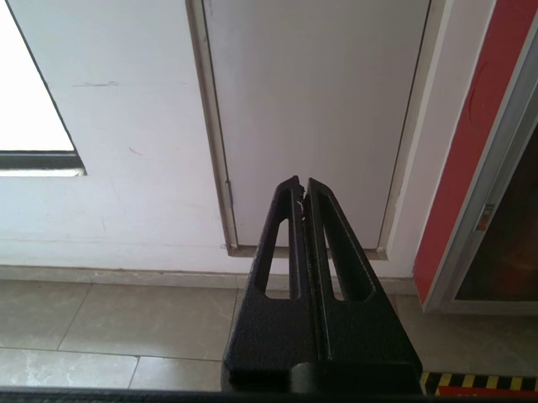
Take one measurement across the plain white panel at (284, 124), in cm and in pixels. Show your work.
Physical size ~ 50.5 cm
Edges: (221, 124), (403, 124)
Size in pixels = 403 - 221 = 182 px
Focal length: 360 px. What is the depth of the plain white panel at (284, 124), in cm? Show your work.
Distance = focal length * physical size / size in pixels = 360 * 50.5 / 182 = 99.9 cm
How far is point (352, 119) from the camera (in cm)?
98.5
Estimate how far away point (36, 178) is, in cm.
116.8
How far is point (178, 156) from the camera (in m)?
1.07
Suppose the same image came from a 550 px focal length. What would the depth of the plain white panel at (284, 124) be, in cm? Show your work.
Distance = focal length * physical size / size in pixels = 550 * 50.5 / 182 = 152.6 cm
